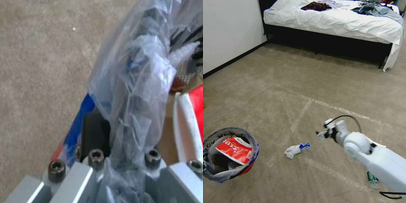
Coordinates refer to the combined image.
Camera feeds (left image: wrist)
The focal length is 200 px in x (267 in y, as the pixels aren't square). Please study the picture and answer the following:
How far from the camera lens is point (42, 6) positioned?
0.678 metres

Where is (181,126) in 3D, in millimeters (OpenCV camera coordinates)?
(47, 11, 121)

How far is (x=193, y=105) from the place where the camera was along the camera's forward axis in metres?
0.122

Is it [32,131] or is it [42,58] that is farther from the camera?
[42,58]

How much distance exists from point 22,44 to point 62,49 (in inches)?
4.69

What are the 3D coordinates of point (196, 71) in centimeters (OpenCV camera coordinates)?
(8.5, -2.0, 18.4)

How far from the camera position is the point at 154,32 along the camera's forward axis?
106 millimetres

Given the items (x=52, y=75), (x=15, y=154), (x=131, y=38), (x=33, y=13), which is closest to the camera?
(x=131, y=38)

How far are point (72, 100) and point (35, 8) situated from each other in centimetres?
28.9

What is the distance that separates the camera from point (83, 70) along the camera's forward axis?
24.31 inches

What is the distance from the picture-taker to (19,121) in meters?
0.473

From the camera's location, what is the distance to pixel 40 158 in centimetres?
45.2

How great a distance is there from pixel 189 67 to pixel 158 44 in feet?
0.289

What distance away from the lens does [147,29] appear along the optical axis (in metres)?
0.106

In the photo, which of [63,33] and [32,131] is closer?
[32,131]

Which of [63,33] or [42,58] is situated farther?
[63,33]

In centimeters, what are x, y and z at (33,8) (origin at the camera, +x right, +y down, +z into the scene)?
(-22.5, -23.1, 66.0)

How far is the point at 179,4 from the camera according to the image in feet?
0.398

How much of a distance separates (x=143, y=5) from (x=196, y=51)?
0.083m

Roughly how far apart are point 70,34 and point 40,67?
15.4cm

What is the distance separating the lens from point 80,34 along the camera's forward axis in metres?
0.682

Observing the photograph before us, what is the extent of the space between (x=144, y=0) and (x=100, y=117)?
5.6cm

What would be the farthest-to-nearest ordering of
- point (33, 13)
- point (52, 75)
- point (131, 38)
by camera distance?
point (33, 13)
point (52, 75)
point (131, 38)
